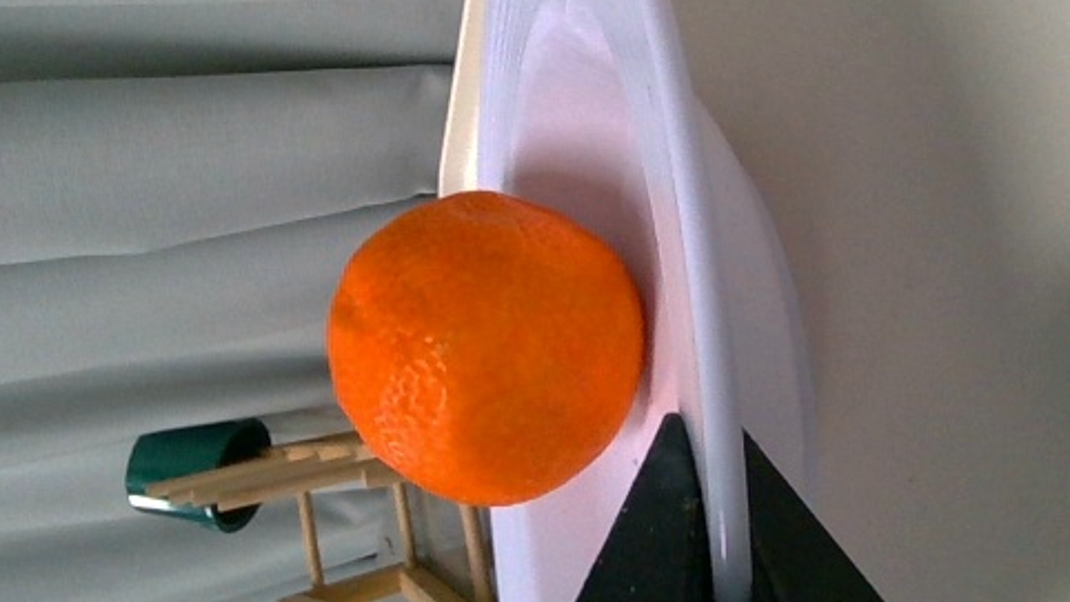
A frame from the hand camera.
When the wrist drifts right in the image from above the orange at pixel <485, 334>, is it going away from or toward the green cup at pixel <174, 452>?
away from

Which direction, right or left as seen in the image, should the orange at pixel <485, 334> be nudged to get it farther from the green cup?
right

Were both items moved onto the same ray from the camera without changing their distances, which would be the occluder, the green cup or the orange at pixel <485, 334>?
the orange

